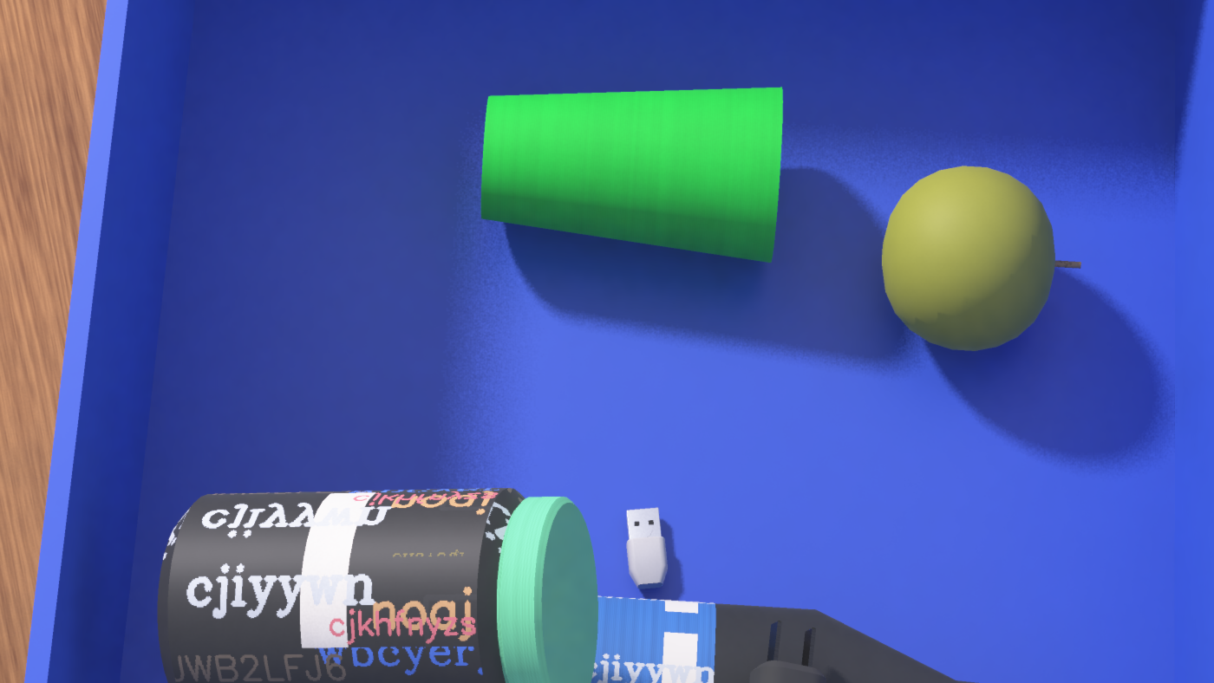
sensor-to-USB stick at 646,548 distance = 1.33 m
the jar at 379,588 depth value = 1.16 m
the cup at 640,166 → pixel 865,633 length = 0.19 m
range to pixel 603,467 = 1.35 m
distance camera to pixel 691,483 = 1.35 m
the cup at 640,166 camera range = 1.33 m
pixel 865,633 distance from lens = 1.33 m
